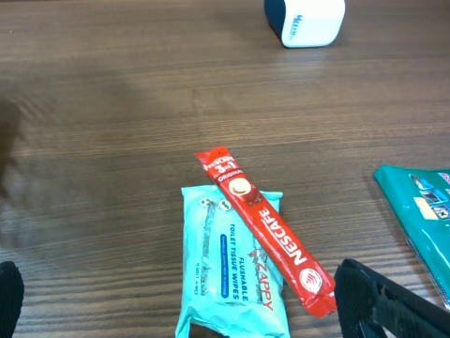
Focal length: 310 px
[INFO] the mint wipes packet at <232, 301> depth value: 18.9 cm.
[INFO] the red stick packet at <311, 282> ↔ the mint wipes packet at <232, 301> distance: 5.5 cm.
[INFO] the red stick packet at <311, 282> measured length: 15.1 cm.
